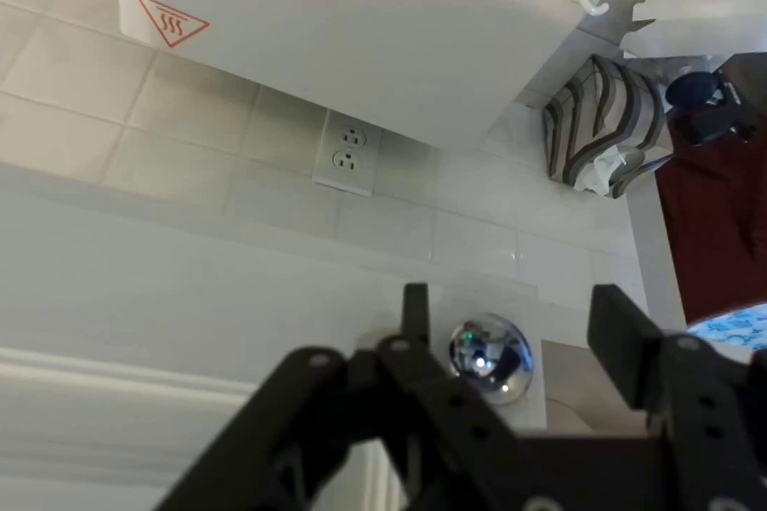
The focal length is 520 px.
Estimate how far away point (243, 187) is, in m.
0.551
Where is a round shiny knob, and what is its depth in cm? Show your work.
Location: (491, 359)
Edges: (458, 327), (528, 385)
Size in pixels = √((528 - 458)² + (385 - 327)²) = 91 px
Actual size ≈ 3.1 cm
Distance = focal length × actual size / size in pixels = 520 × 3.1 / 91 = 17.7 cm
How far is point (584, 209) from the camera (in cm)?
72.7
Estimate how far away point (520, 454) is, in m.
0.080
